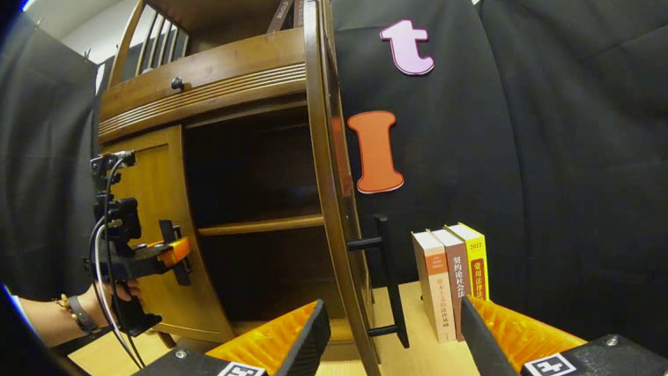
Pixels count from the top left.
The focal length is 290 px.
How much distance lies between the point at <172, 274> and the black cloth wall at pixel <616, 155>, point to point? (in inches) 46.4 inches
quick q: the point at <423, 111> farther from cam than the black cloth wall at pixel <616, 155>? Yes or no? yes
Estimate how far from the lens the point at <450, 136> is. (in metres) Approximately 0.979 metres.
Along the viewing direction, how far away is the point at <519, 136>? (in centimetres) It's 90.6 centimetres away.
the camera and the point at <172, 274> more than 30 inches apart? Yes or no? no
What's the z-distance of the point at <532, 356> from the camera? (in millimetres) Roughly 65 millimetres.
